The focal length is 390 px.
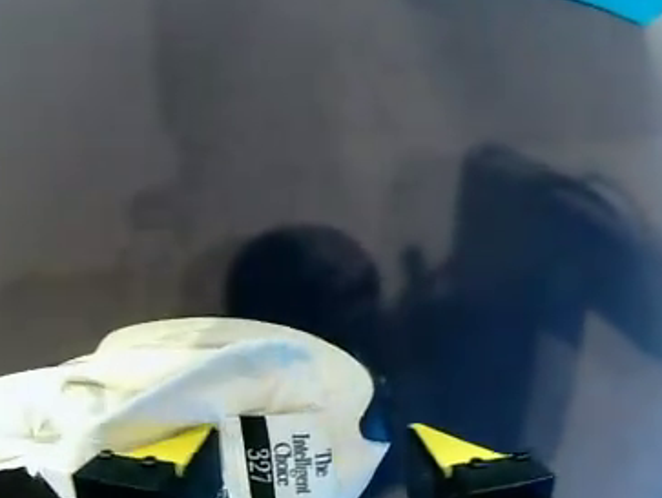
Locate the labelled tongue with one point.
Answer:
[287, 466]

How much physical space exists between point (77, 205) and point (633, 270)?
347mm

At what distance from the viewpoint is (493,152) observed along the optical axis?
20.1cm

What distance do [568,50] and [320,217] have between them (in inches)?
9.89

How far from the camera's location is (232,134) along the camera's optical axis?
0.576 ft

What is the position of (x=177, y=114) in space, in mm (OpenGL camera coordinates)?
(-75, 69, -172)

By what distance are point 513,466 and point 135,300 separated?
0.521 ft

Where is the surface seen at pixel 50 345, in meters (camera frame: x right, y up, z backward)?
(-0.135, -0.043, -0.144)

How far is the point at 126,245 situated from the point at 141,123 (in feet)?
0.205

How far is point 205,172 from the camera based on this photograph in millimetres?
170

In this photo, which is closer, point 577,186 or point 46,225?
point 46,225

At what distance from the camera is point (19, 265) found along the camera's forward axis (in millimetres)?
146

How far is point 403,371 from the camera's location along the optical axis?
0.173 meters

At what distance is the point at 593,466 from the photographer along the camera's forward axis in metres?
0.186

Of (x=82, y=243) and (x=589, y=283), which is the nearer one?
(x=82, y=243)

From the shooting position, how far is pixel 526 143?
0.207 meters

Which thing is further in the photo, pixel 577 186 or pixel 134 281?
pixel 577 186

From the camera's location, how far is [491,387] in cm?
18.0
